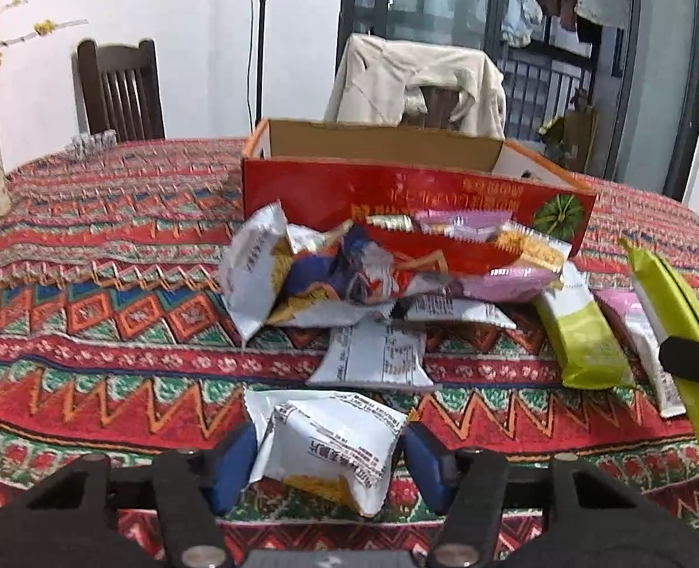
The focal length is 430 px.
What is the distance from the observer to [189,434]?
178mm

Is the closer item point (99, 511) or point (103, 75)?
point (99, 511)

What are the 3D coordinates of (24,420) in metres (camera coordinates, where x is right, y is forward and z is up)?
(-0.164, 0.165, -0.065)

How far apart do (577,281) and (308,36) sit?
6.052ft

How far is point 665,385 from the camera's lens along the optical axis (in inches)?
8.40

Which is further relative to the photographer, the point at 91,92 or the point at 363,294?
the point at 91,92

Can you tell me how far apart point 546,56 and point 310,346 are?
4287mm

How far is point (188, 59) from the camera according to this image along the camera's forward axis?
145.2 centimetres

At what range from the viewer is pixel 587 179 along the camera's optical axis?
0.77m

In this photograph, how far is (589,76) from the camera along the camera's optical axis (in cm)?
344.0

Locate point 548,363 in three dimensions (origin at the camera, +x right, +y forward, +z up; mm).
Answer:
(125, 247, -47)

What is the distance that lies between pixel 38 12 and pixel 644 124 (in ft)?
9.43

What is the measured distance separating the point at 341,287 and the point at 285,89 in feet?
5.97

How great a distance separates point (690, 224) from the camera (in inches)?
25.51

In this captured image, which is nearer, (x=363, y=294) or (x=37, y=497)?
(x=37, y=497)

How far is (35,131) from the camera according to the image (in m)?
0.61

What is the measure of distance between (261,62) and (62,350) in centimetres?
171.2

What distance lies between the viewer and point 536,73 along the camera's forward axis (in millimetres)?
3499

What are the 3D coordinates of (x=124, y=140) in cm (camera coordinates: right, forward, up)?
(-55.3, 93.5, 37.0)

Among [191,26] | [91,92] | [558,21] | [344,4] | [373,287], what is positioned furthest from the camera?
[558,21]

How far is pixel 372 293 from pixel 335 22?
6.474ft

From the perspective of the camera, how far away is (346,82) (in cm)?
121.3

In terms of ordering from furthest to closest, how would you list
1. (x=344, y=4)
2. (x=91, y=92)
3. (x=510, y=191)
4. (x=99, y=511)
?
(x=344, y=4), (x=91, y=92), (x=510, y=191), (x=99, y=511)
